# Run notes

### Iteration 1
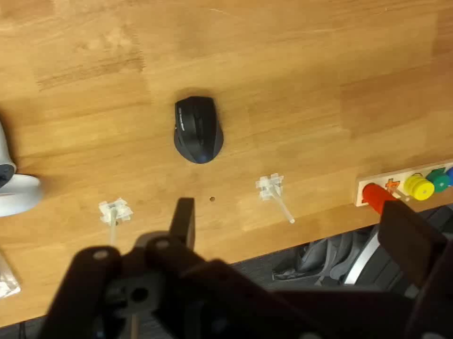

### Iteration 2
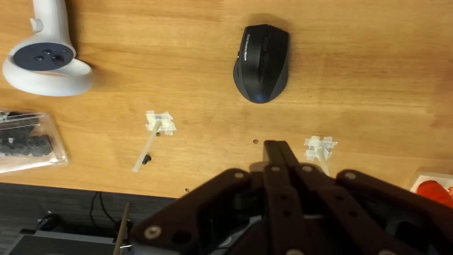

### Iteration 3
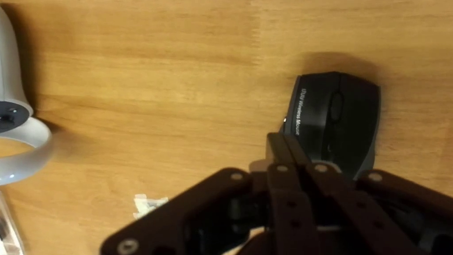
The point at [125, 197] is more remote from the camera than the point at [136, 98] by 5.7cm.
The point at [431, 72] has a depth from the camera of 21.1cm.
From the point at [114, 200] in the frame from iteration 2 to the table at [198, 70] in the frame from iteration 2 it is 162.1cm.
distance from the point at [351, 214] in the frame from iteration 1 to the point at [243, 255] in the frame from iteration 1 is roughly 21.8cm
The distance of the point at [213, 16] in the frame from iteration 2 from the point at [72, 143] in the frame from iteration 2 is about 33.4cm.
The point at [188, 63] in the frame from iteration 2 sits 35.4cm from the camera.
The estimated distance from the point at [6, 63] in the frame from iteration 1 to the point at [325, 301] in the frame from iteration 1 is 46.1cm.
